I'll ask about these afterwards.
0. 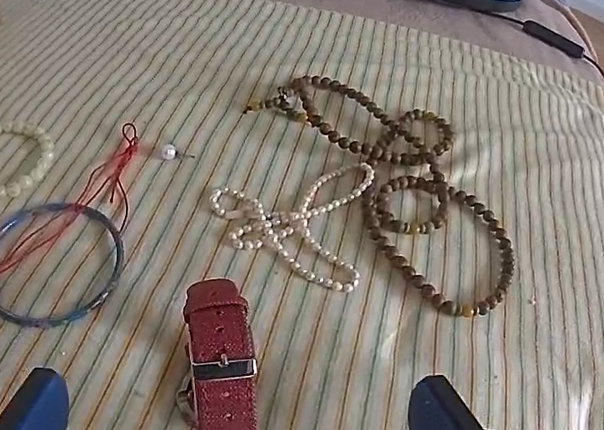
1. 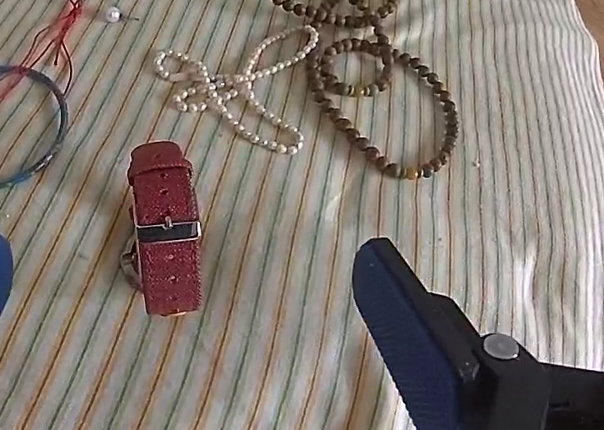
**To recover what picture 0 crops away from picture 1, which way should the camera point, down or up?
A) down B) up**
A)

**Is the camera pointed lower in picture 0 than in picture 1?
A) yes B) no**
B)

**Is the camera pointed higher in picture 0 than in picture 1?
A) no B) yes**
B)

